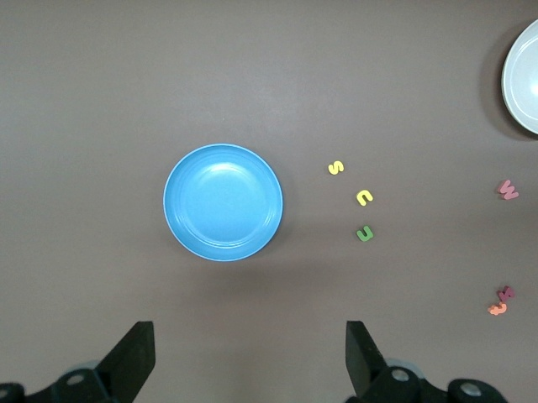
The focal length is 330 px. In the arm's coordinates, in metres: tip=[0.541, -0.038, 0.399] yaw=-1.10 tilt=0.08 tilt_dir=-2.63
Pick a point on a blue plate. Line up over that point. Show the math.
Blue plate: at (222, 202)
Spot straight below the gripper: (264, 201)
Gap right in the picture ≈ -0.072 m
Gap up in the picture ≈ -0.001 m
Picture right, in the arm's axes = (cos(yaw), sin(yaw)) = (cos(-1.10), sin(-1.10)) = (0.454, -0.891)
Picture up, in the arm's axes = (-sin(yaw), cos(yaw)) = (0.891, 0.454)
Move = gap right * picture right + gap up * picture up = -0.072 * (0.454, -0.891) + (-0.001) * (0.891, 0.454) = (-0.034, 0.064) m
Goal = tip + move = (0.541, -0.038) + (-0.034, 0.064) = (0.507, 0.026) m
Length of the move = sqrt((-0.034)^2 + 0.064^2) = 0.072 m
Lined up already (within 0.02 m)? 0.072 >= 0.02, so no
